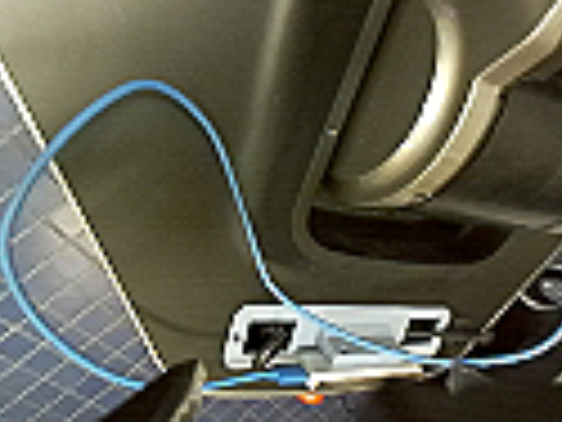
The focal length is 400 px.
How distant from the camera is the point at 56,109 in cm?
19.2

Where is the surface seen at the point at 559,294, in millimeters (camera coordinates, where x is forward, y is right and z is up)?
(1012, 675, -203)

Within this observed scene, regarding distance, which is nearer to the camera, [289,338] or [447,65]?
[447,65]

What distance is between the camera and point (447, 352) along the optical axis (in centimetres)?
40.3

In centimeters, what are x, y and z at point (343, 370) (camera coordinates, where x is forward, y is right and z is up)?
(30.7, 4.8, -12.2)

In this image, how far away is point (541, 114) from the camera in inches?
7.87

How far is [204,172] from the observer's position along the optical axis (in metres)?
0.237

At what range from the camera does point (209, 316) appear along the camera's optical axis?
275 mm

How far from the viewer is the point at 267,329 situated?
0.297 metres

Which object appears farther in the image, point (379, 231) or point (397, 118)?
point (379, 231)

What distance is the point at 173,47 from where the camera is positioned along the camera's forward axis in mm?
207

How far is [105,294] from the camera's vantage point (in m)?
0.614

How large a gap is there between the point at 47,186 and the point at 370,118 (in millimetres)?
459

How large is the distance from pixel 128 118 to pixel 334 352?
22.0cm

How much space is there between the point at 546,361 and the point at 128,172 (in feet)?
3.250

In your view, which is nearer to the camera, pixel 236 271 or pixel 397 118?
pixel 397 118

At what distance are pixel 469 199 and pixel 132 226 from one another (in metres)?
0.187
